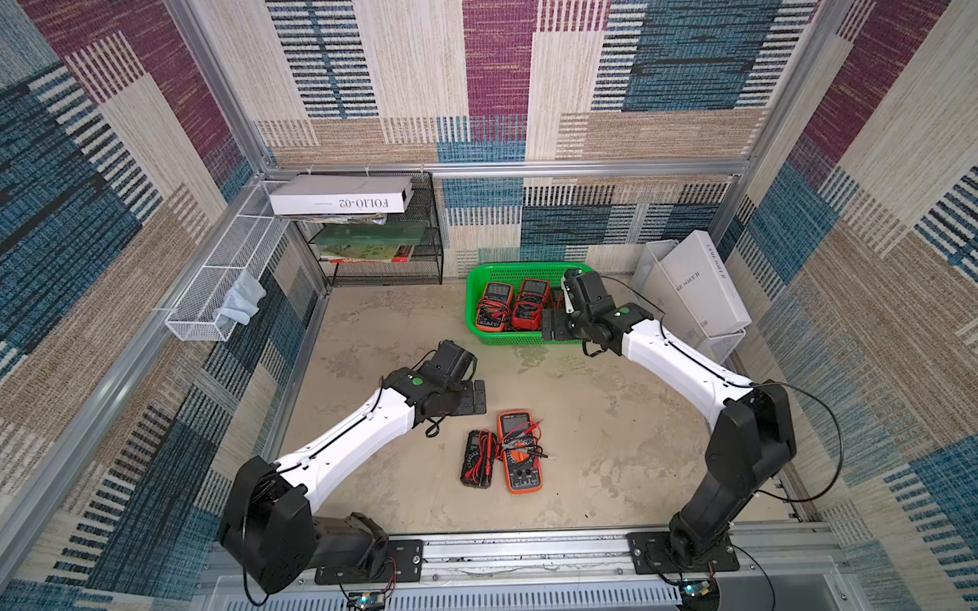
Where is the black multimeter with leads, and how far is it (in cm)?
(482, 446), 85.4 cm
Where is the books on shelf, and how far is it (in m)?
(336, 242), 0.942 m
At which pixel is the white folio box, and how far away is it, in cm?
(324, 192), 81.6 cm
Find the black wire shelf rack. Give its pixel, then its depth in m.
(406, 249), 1.061 m
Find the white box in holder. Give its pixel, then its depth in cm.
(696, 273), 95.9 cm
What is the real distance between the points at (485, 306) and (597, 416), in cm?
40.5
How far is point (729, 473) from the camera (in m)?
0.488
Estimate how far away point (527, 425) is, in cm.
88.4
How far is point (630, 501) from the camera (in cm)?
82.2
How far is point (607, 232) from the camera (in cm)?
115.3
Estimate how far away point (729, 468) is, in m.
0.486
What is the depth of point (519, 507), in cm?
81.9
